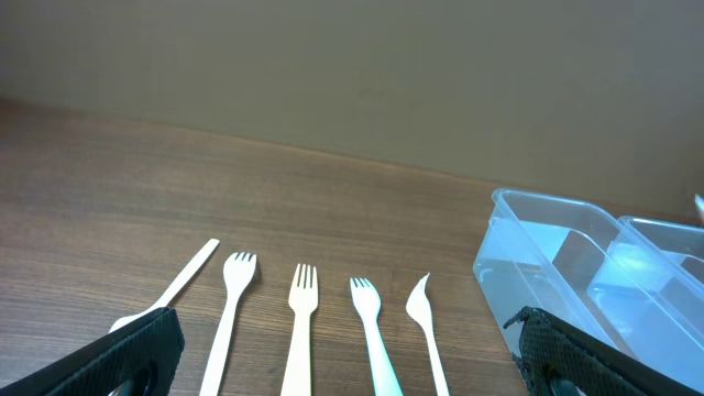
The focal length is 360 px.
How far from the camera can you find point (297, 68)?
0.550 metres

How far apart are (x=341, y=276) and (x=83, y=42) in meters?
0.530

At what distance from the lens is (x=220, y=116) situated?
1.935 ft

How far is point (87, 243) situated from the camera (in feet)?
1.086

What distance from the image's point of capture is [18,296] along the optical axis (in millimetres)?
271

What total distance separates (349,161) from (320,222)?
197mm

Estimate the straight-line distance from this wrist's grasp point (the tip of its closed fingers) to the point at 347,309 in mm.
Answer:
241

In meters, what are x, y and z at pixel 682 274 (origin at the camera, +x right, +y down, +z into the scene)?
(0.292, 0.067, 0.312)

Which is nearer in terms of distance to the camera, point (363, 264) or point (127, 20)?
point (363, 264)

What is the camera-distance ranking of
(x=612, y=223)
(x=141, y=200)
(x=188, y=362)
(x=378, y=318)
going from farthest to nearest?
(x=141, y=200) > (x=612, y=223) > (x=378, y=318) > (x=188, y=362)

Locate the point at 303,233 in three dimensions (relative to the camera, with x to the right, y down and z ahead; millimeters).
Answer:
(-57, 40, 410)

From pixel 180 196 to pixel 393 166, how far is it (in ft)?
1.130

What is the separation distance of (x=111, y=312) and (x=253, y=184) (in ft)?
0.788

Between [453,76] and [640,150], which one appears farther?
[640,150]

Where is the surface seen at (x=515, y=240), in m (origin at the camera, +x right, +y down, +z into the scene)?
(0.149, 0.038, 0.325)

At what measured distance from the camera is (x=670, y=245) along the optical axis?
386mm

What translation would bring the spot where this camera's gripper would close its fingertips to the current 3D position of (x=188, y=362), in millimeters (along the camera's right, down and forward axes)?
(-116, 83, 158)

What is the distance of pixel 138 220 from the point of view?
0.374 m

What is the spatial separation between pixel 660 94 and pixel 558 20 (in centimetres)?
22.1

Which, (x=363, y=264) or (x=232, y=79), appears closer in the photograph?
(x=363, y=264)

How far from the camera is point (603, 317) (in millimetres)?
374

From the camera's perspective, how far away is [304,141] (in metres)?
0.613

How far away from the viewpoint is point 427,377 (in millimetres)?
282

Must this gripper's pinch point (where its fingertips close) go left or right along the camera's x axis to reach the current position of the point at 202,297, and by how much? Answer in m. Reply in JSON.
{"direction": "left", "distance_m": 0.128}

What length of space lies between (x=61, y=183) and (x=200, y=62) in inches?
10.20

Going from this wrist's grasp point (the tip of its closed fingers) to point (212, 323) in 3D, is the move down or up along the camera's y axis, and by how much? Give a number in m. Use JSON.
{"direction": "down", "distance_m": 0.066}

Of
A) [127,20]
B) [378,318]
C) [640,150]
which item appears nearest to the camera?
[378,318]
